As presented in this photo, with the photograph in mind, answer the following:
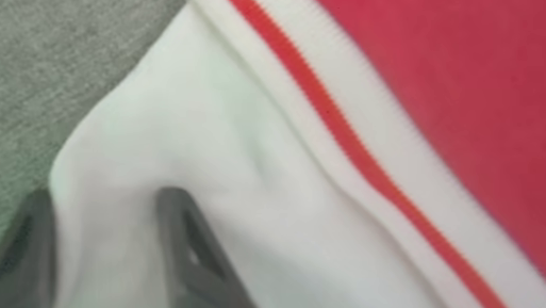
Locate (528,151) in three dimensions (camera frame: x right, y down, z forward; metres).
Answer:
(0.053, -0.001, 0.133)

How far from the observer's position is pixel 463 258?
0.110 meters

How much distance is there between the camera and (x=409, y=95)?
129 millimetres

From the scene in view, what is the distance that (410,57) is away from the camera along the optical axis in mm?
131

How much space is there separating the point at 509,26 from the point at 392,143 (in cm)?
4.2

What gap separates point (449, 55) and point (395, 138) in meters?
0.024

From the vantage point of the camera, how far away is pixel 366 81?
0.127 m

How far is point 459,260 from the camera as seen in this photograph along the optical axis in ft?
0.359

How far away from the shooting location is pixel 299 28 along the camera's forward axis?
0.124m

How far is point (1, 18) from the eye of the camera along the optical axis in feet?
0.371

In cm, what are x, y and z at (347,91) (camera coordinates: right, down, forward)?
(1.6, -1.4, 12.5)

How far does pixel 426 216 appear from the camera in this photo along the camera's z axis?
11.0cm

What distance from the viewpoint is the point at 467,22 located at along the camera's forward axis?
136 millimetres

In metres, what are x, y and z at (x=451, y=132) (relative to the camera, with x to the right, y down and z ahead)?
(0.037, -0.005, 0.129)
